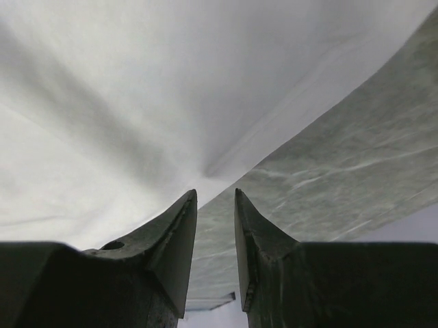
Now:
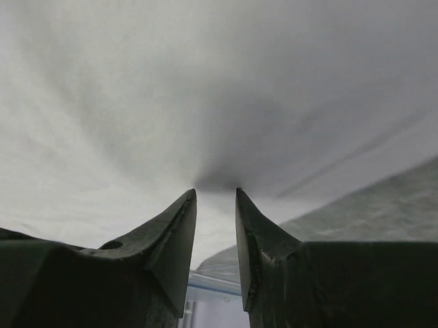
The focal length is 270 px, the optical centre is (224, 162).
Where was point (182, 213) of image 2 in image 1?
on the gripper
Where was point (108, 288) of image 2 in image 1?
on the gripper
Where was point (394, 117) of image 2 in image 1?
[236, 170]
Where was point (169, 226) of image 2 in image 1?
on the gripper
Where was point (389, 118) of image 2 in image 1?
[233, 171]
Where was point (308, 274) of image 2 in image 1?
on the gripper
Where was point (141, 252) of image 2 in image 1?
on the gripper
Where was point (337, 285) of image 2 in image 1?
on the gripper
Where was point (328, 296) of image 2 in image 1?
on the gripper
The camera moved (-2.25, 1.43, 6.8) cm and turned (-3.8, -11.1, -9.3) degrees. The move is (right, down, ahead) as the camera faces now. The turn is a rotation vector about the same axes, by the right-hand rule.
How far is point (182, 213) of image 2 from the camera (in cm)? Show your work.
Same point in image 1: it moves with the camera, so can't triangulate
Depth: about 10.7 cm
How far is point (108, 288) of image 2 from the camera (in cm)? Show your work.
Same point in image 1: it moves with the camera, so can't triangulate
Depth: about 4.8 cm
